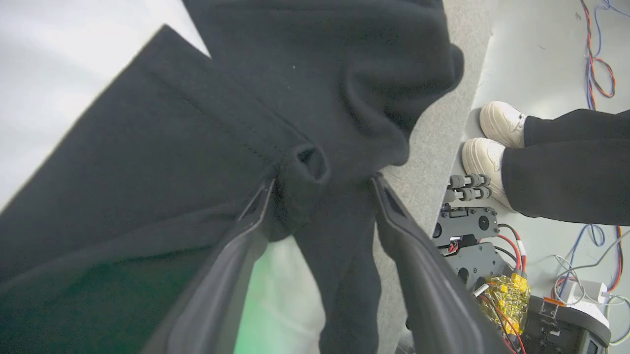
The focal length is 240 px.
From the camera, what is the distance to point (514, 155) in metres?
0.655

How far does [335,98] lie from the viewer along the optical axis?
142mm

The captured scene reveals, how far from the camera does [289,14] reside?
0.135m

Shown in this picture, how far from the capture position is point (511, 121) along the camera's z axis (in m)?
0.697

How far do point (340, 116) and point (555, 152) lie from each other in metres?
0.724

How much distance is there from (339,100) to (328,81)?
1.4 cm

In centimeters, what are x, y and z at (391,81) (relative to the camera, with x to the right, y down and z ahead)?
(4.6, -5.1, 14.3)

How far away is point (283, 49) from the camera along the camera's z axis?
0.136m

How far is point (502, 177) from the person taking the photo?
65.1 cm

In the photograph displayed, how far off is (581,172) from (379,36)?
654mm

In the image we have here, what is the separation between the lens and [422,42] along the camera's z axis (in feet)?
0.458

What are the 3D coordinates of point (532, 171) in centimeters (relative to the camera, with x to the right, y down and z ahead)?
(55.9, 0.8, 59.6)

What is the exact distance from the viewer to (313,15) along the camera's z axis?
0.135 meters

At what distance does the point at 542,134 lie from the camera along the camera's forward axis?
64.2cm

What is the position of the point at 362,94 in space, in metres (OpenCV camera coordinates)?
(0.030, -0.044, 0.144)
